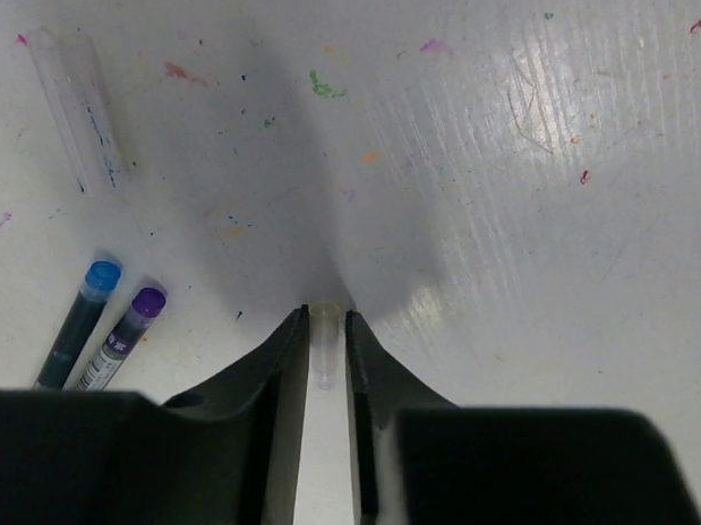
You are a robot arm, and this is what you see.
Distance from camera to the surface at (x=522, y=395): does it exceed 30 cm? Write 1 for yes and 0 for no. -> 0
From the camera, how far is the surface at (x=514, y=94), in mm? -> That's 119 mm.
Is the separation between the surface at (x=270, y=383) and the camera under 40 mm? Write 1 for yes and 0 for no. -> 0
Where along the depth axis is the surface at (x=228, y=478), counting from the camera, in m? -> 0.056 m from the camera.
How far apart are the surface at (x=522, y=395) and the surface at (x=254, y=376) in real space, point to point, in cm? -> Estimated: 11.6 cm.
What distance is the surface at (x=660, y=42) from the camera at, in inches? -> Roughly 4.4 in.
